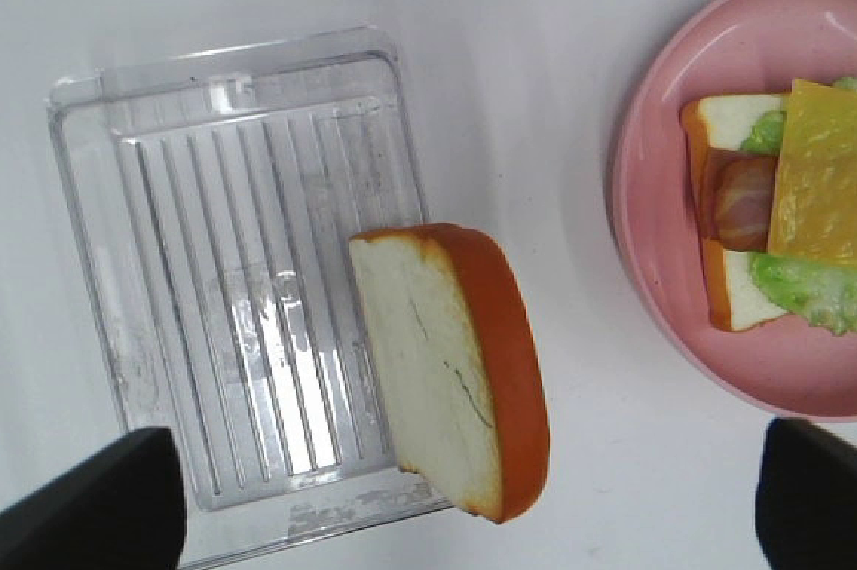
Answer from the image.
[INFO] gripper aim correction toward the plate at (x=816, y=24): 0.172 m right, 0.062 m up
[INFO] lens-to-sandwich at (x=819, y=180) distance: 0.333 m
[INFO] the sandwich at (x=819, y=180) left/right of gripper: right
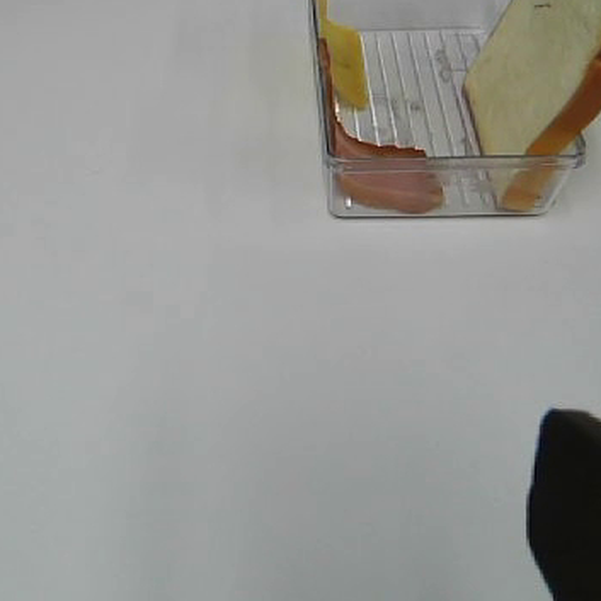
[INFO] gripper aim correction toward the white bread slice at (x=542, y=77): 0.181 m right, 0.002 m up
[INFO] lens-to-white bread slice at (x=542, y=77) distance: 0.440 m
